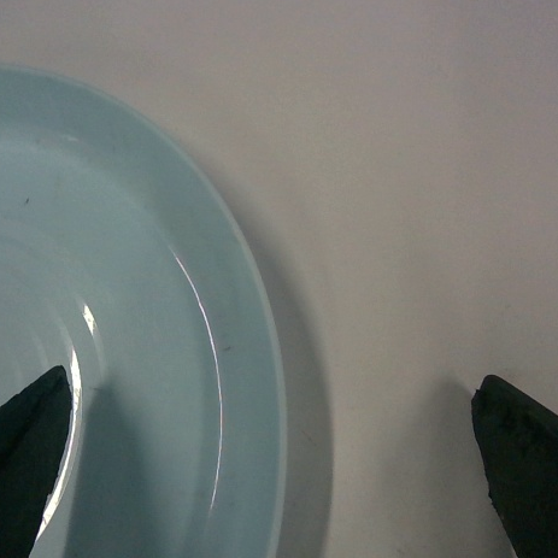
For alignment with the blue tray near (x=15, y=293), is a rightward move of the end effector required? No.
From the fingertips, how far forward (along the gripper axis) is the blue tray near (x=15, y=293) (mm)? 24 mm.
